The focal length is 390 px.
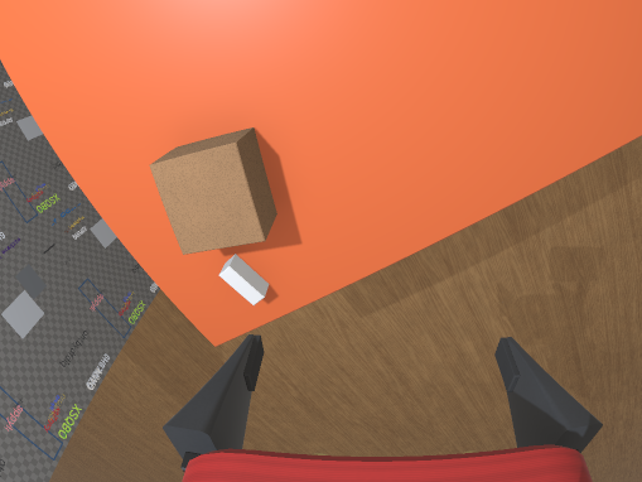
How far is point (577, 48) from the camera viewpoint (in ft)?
0.832

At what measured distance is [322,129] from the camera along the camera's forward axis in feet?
1.033

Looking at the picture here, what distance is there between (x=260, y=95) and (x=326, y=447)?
1.862m

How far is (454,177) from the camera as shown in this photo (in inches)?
12.75

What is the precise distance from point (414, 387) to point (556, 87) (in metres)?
1.445

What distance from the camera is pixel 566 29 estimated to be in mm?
247

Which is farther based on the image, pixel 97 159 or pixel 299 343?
pixel 299 343

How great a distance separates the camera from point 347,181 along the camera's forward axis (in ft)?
1.099

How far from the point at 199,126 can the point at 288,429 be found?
5.606ft

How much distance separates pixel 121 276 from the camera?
79.6 cm

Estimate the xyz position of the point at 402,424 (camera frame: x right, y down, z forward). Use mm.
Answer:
(368, 853, 1629)

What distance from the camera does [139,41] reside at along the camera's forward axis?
286mm

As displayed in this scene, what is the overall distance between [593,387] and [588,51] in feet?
6.147

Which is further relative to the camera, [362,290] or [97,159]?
[362,290]

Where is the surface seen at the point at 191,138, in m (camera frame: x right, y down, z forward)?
(-0.117, -0.091, 0.327)

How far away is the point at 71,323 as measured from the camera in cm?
62.3

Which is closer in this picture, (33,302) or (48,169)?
(33,302)
